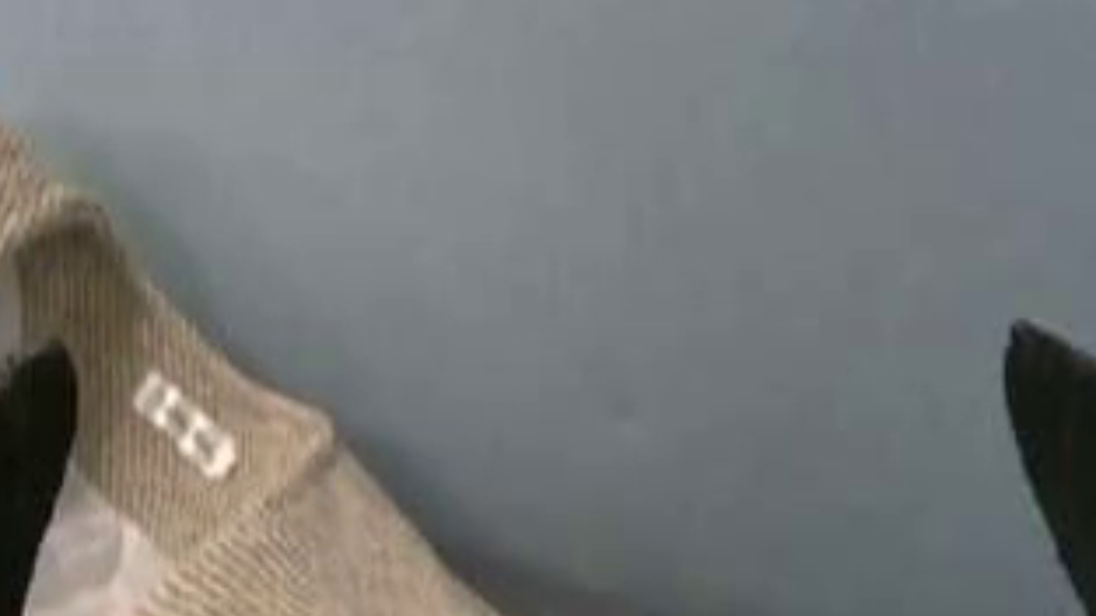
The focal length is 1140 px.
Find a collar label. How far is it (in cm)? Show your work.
Position in the image: (187, 432)
Edge pixels: (141, 385), (233, 471)
Apparent size = √((233 − 141)² + (471 − 385)²) = 126 px
True size ≈ 5.4 cm
Distance from the camera = focal length × true size ÷ apparent size = 1140 × 5.4 ÷ 126 = 48.9 cm
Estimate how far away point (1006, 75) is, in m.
0.379
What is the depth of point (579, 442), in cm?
49.7
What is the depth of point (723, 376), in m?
0.459
